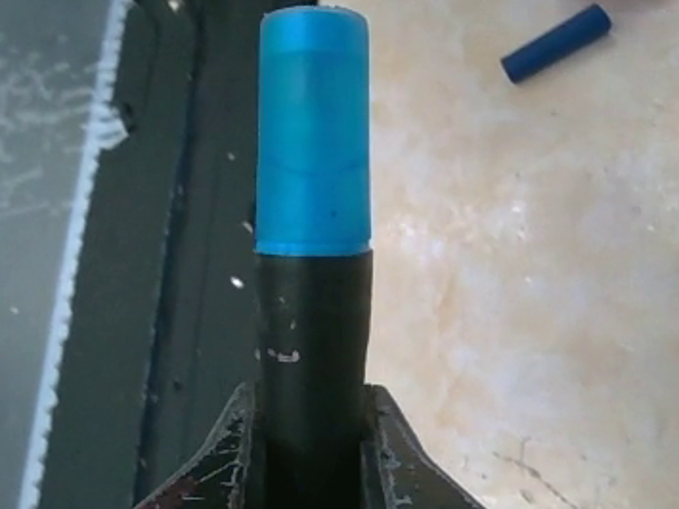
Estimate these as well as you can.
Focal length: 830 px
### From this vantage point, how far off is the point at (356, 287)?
I'd estimate 4.4in.

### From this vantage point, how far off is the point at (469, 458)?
I'd estimate 10.9in.

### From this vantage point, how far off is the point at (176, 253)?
I'd estimate 14.7in.

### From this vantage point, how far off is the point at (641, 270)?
I'd estimate 10.8in.

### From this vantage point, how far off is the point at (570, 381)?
I'd estimate 10.7in.

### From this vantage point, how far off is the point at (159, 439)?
I'd estimate 13.4in.

